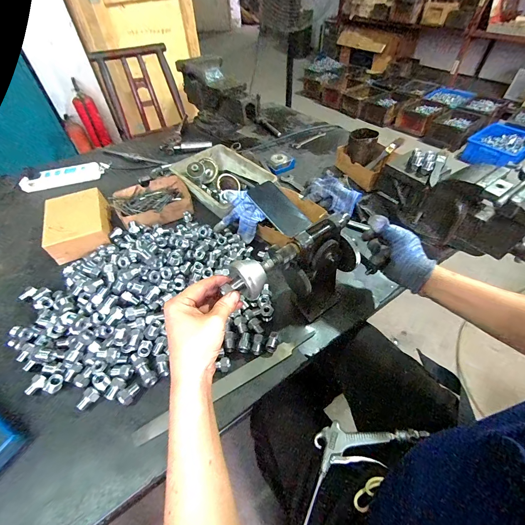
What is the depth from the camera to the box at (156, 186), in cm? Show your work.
Opposite edges: (117, 215), (189, 192)
Real size across the line of sight ≈ 19.0 cm
Size in pixels = √((189 − 117)² + (215 − 192)²) = 76 px
Focal length ≈ 270 px
Distance = focal length × real size / size in pixels = 270 × 19.0 / 76 = 67.5 cm
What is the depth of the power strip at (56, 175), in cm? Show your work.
Opposite edges: (18, 185), (105, 169)
Real size across the line of sight ≈ 25.6 cm
Size in pixels = √((105 − 18)² + (185 − 169)²) = 88 px
Distance = focal length × real size / size in pixels = 270 × 25.6 / 88 = 78.5 cm
